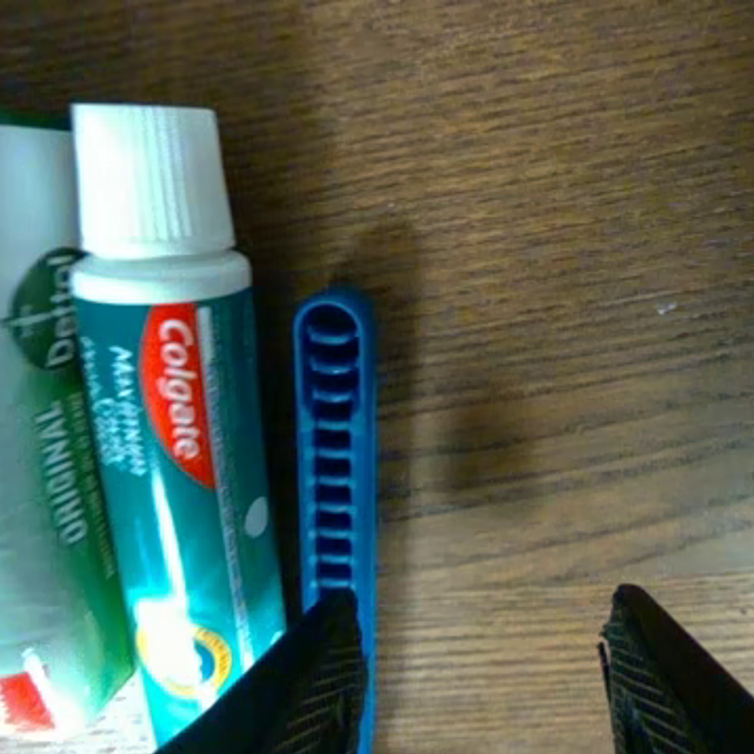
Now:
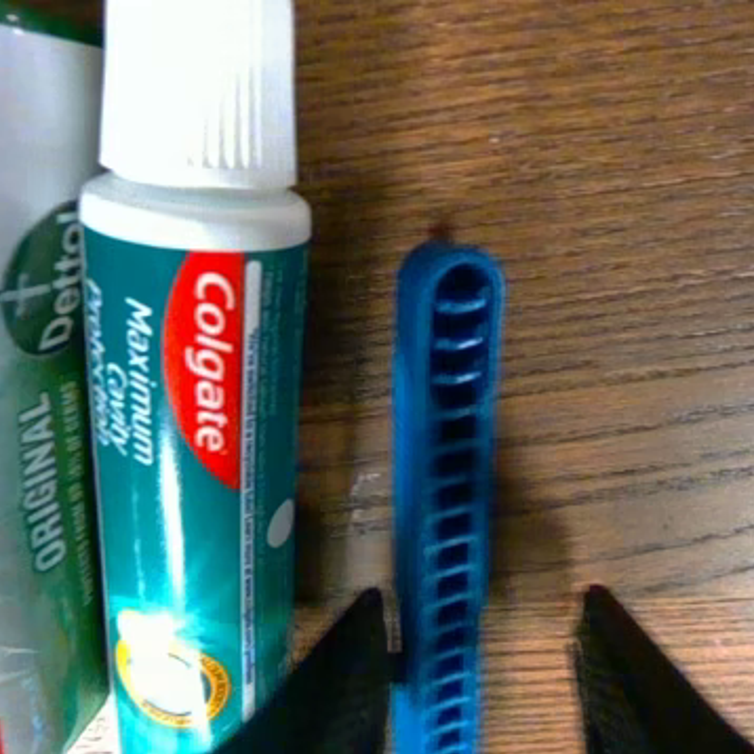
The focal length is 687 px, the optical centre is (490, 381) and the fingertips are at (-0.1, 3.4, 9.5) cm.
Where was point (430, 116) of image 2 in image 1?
[341, 189]
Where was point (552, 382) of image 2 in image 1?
[456, 399]
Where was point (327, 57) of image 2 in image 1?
[257, 148]
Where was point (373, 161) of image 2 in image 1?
[300, 225]
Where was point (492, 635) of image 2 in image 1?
[425, 622]
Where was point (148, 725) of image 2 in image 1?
[167, 696]
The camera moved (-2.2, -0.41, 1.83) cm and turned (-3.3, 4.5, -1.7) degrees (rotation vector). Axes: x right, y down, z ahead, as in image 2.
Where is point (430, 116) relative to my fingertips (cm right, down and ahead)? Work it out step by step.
Same point in image 1: (341, 189)
Lens distortion: small
With the camera's turn undone = (341, 189) rotated by (3.3, -4.5, 1.7) degrees = (287, 136)
Disparity in x = 287 - 430 = -143 px
Pixels from centre = 287 - 490 = -203 px
Depth = (focal length · move right - pixels from centre · move ahead) / disparity = (687 · (-2.2) - (-203) · 1.83) / (-143) = (-1511.4 - (-371.49)) / (-143) = -1139.91 / (-143) = 8.0 cm
Right of the camera = (x - centre x) · depth / focal length = (430 - 490) · 8.0 / 687 = -0.7 cm
Down from the camera = (y - centre y) · depth / focal length = (116 - 381) · 8.0 / 687 = -3.1 cm
Offset = (right, down, depth) - fingertips = (-0.7, -3.1, 8.0) - (-0.1, 3.4, 9.5) = (-0.6, -6.5, -1.5) cm
Would the fingertips close on that exact spot? no
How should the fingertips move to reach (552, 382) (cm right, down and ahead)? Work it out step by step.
Same point in image 1: (456, 399)
Lens distortion: small
With the camera's turn undone = (456, 399) rotated by (3.3, -4.5, 1.7) degrees = (402, 358)
Disparity in x = 402 - 552 = -150 px
Pixels from centre = 402 - 490 = -88 px
Depth = (focal length · move right - pixels from centre · move ahead) / disparity = (687 · (-2.2) - (-88) · 1.83) / (-150) = (-1511.4 - (-161.04)) / (-150) = -1350.36 / (-150) = 9.0 cm
Right of the camera = (x - centre x) · depth / focal length = (552 - 490) · 9.0 / 687 = 0.8 cm
Down from the camera = (y - centre y) · depth / focal length = (382 - 381) · 9.0 / 687 = 0.0 cm
Offset = (right, down, depth) - fingertips = (0.8, 0.0, 9.0) - (-0.1, 3.4, 9.5) = (0.9, -3.4, -0.5) cm
Would the fingertips close on that exact spot? no
